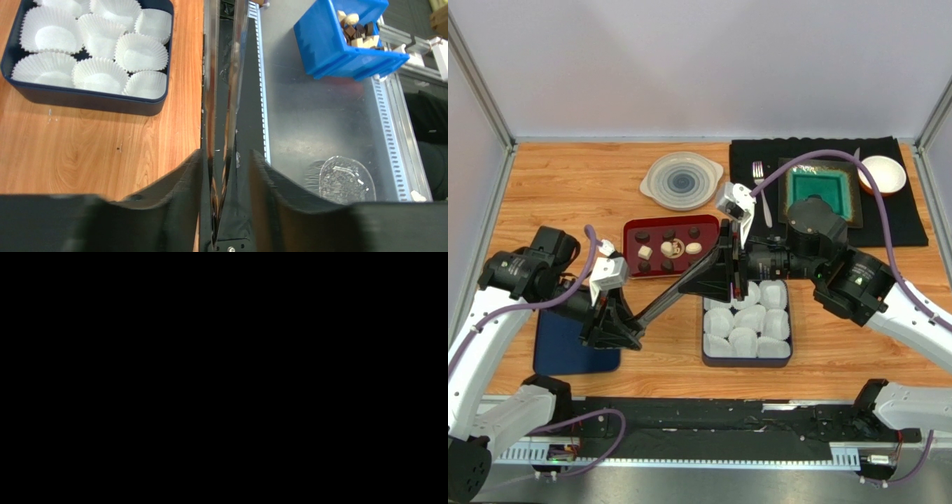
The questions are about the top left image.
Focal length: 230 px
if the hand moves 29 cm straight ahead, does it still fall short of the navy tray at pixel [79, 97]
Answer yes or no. no
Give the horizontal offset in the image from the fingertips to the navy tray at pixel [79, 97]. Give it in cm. Looks like 18.7 cm left.
